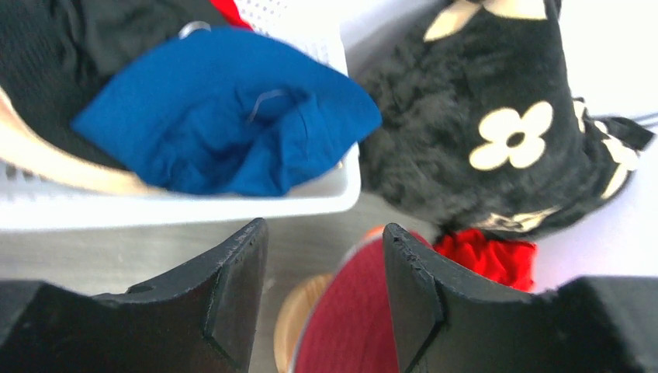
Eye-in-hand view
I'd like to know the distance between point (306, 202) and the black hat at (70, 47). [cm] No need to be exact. 22
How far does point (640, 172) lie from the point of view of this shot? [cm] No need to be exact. 70
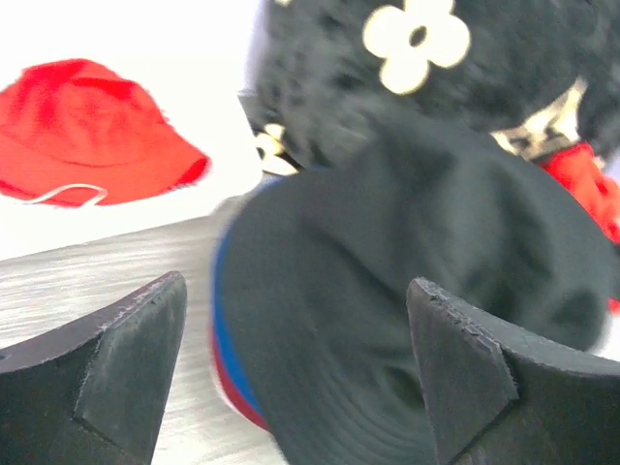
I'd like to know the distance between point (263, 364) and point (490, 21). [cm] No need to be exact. 43
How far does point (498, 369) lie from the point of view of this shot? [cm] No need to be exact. 8
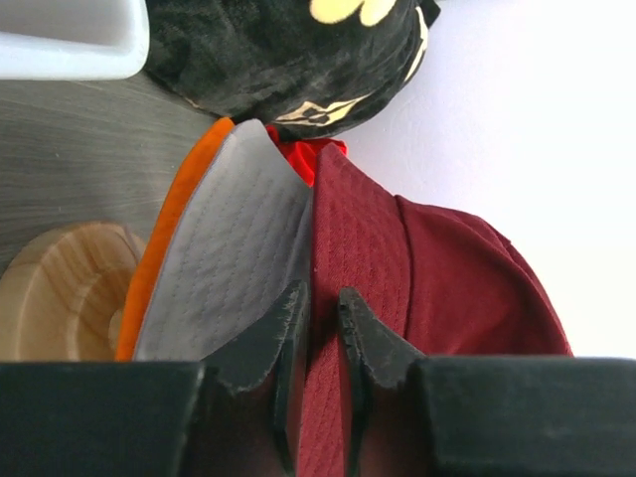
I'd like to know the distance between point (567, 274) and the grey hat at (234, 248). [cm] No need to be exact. 85
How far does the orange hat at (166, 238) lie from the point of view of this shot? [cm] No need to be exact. 16
